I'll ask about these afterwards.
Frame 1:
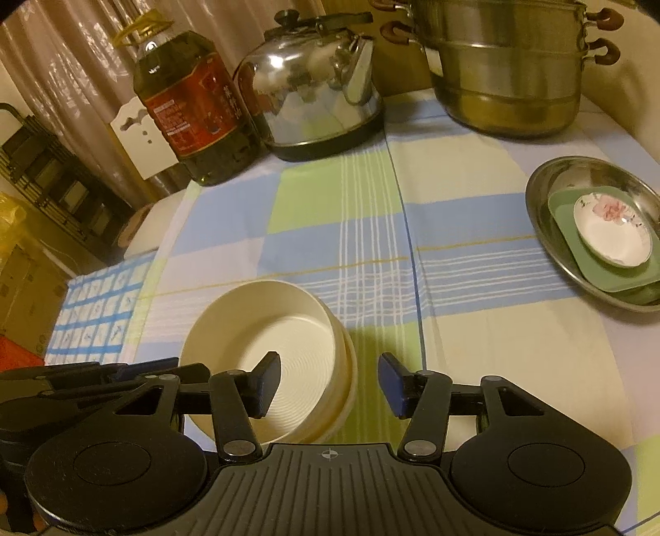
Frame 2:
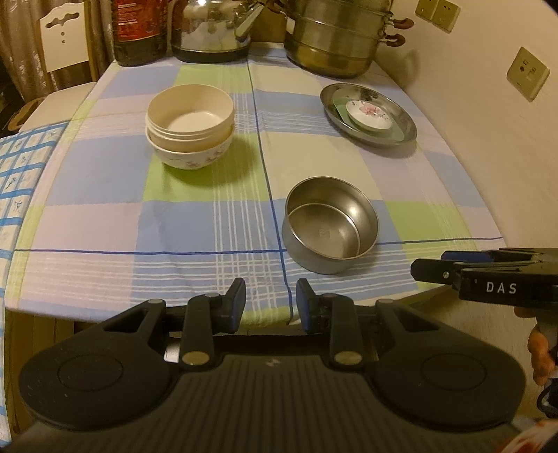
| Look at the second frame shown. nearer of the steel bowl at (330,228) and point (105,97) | The steel bowl at (330,228) |
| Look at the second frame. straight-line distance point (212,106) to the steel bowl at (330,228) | 0.24 m |
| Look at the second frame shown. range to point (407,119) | 0.47 m |
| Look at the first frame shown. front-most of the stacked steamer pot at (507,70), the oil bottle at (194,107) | The stacked steamer pot |
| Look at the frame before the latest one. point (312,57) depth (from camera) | 0.35 m |
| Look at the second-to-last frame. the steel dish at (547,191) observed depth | 0.26 m |
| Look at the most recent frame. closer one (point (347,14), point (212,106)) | Point (212,106) |
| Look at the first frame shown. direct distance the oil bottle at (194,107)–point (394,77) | 0.38 m |
